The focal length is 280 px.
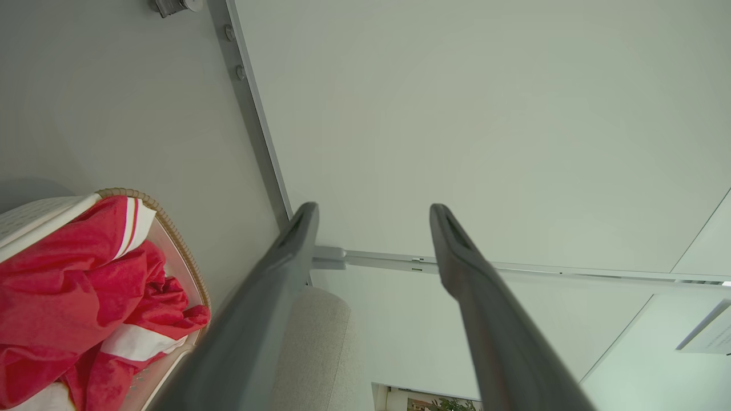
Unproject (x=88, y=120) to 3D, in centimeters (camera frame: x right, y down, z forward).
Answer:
(-41.7, -11.3, 39.8)

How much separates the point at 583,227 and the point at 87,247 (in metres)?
0.977

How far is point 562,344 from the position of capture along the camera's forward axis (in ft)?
3.274

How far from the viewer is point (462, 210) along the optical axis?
779 mm

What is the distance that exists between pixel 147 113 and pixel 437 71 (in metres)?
0.566

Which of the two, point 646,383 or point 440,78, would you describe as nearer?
point 440,78

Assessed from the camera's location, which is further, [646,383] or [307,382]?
[646,383]

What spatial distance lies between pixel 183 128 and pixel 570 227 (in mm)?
969

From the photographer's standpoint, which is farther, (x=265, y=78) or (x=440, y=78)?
(x=265, y=78)

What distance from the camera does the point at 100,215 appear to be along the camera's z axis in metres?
0.271

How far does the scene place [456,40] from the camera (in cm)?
54.9

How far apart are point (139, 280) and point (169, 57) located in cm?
42.9

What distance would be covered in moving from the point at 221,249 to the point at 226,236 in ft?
0.122

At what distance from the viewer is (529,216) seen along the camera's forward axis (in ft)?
2.452

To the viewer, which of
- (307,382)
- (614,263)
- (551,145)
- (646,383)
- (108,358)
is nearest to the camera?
(108,358)

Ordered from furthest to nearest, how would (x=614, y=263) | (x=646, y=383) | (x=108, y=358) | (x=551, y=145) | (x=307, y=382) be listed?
(x=646, y=383) > (x=614, y=263) > (x=551, y=145) > (x=307, y=382) > (x=108, y=358)

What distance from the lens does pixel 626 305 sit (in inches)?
33.11

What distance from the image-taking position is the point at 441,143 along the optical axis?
680 millimetres

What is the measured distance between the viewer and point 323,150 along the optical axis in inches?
29.42

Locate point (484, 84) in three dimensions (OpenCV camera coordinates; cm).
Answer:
(24.8, -23.5, 58.5)

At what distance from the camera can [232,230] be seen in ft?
2.409

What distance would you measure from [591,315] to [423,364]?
0.764 meters

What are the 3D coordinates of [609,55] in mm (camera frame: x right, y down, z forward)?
(454, -263, 501)
